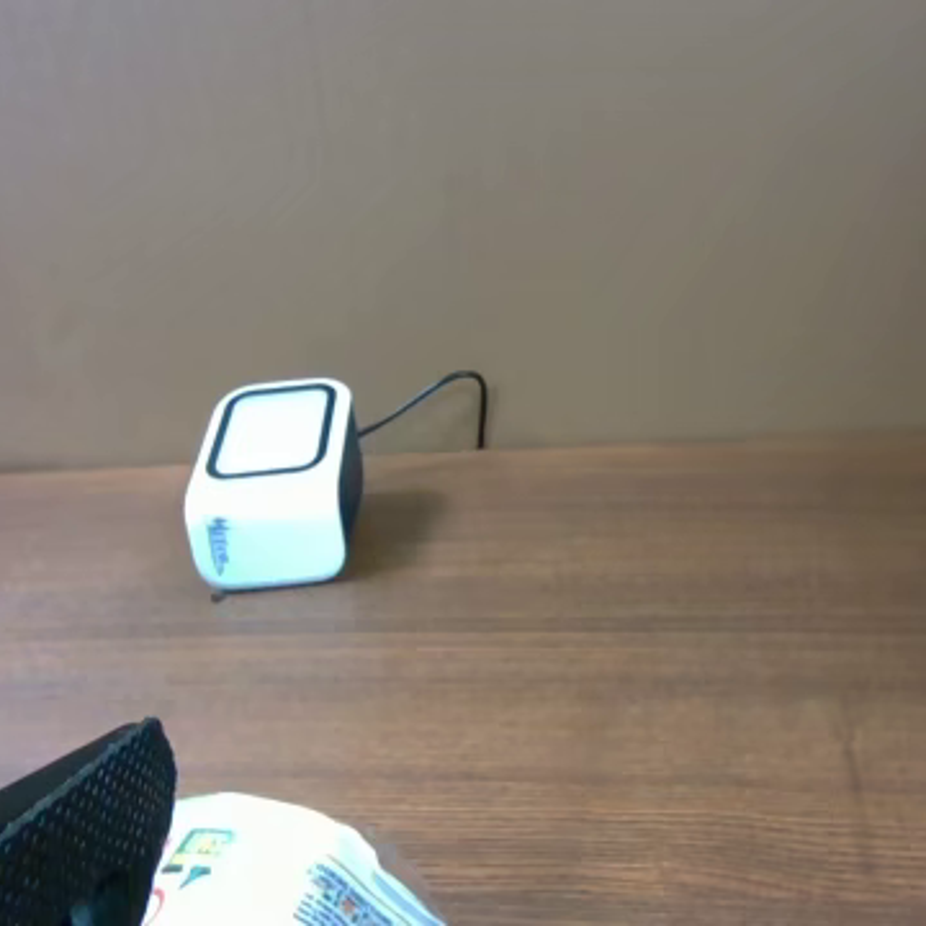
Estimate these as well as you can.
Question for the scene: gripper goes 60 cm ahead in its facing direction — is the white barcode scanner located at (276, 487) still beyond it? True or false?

False

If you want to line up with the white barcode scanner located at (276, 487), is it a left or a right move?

left

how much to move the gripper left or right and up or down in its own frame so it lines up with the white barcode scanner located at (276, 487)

17.1 cm to the left, then 13.9 cm down

